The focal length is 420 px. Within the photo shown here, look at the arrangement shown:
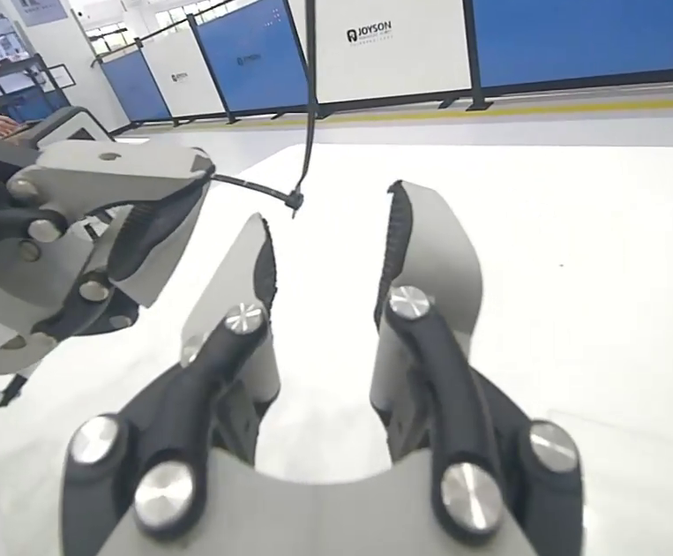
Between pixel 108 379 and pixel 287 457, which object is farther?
pixel 108 379

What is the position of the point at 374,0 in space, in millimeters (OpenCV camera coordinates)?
(251, -1707, 2215)

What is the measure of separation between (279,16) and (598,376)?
10.122 feet

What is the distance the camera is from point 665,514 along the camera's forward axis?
18.7 cm

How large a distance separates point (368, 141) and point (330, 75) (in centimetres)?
85.8

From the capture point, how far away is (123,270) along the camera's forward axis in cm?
16.2

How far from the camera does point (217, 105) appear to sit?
343.1cm

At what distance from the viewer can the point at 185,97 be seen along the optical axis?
3.574m

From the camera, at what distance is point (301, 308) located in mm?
363

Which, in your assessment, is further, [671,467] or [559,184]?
[559,184]

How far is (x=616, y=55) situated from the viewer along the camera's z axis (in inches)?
70.53

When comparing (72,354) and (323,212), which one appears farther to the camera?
(323,212)

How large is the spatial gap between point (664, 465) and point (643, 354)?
6.7 centimetres

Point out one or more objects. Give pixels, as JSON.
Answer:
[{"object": "zip tie", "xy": [293, 200]}]

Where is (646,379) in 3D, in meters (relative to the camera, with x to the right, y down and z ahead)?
(0.173, 0.054, 0.231)

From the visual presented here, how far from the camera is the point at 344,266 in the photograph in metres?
0.390

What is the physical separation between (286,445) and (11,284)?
6.87 inches

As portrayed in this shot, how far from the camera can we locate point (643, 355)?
243 millimetres
